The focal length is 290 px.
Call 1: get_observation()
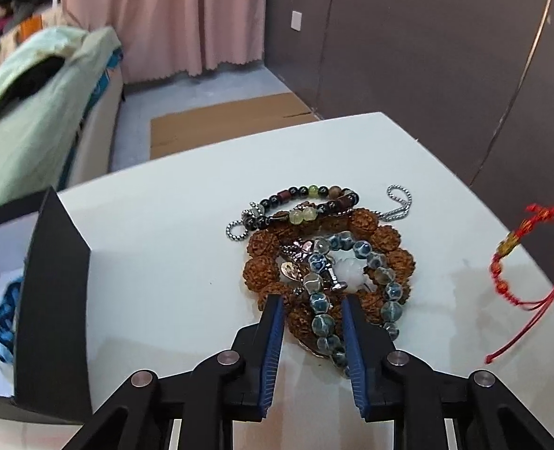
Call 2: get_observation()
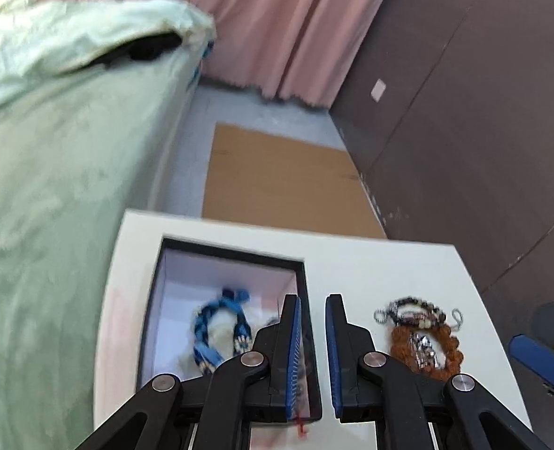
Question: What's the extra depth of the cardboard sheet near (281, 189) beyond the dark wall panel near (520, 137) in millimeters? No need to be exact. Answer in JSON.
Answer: {"result_mm": 544}

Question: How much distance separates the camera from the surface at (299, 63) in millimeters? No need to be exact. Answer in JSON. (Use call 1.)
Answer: {"result_mm": 1162}

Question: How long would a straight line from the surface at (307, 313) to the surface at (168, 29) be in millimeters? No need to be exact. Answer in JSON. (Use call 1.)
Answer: {"result_mm": 1579}

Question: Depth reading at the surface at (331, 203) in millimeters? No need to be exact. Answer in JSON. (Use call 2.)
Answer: {"result_mm": 1121}

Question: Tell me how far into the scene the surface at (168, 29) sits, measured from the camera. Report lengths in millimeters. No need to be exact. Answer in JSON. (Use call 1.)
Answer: {"result_mm": 1166}

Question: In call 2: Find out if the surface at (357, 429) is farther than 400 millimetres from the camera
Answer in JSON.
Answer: {"result": false}

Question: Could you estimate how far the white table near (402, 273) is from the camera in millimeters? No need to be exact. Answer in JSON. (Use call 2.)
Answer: {"result_mm": 322}

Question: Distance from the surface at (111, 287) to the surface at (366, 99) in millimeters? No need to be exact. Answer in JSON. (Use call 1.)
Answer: {"result_mm": 879}

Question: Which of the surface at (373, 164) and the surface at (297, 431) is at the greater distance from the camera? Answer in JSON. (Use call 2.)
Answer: {"result": "surface at (373, 164)"}

